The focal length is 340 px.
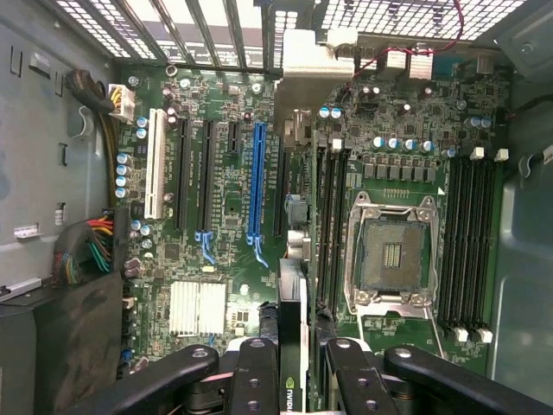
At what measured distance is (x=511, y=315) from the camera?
0.883 ft

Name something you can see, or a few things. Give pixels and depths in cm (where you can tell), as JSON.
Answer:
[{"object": "gpu", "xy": [293, 328]}, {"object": "empty processor socket", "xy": [394, 252], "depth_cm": 28.3}]

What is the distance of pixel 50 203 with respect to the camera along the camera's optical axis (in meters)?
0.209

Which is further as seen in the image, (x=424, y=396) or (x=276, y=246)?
(x=276, y=246)

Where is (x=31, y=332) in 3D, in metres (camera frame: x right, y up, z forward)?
(-0.118, -0.059, 0.163)

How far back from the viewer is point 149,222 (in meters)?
0.278

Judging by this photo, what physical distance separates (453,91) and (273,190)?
0.560 feet

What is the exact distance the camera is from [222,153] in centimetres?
27.9

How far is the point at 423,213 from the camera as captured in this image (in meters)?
0.280

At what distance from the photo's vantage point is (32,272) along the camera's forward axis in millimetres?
195

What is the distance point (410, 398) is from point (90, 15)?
0.810 feet

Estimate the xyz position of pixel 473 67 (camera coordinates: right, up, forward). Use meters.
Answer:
(0.154, 0.113, 0.263)

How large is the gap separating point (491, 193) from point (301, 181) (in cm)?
15.9

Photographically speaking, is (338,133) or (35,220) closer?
(35,220)

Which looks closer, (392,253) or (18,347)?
(18,347)

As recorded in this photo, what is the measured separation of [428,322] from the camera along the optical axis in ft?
0.944

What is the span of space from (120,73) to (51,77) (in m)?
0.078

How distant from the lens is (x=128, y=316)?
277mm
